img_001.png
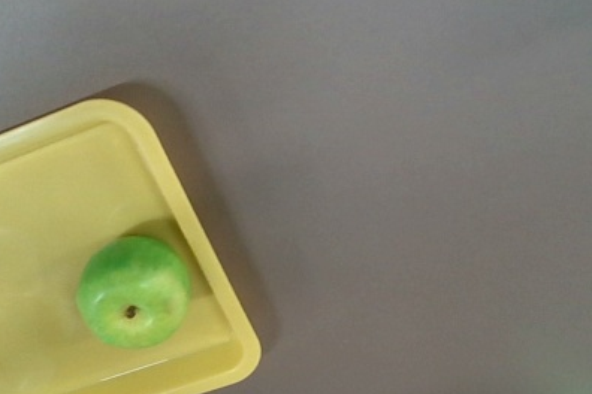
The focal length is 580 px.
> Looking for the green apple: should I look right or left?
Left.
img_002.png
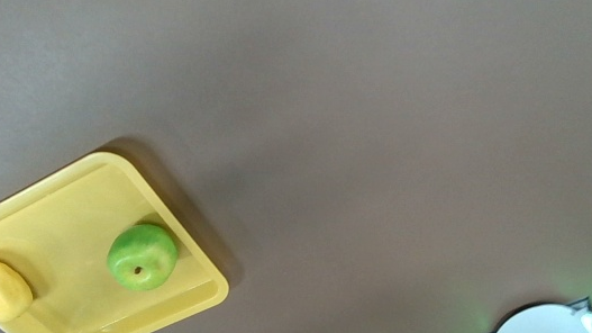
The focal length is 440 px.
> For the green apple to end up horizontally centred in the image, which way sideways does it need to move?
Right.
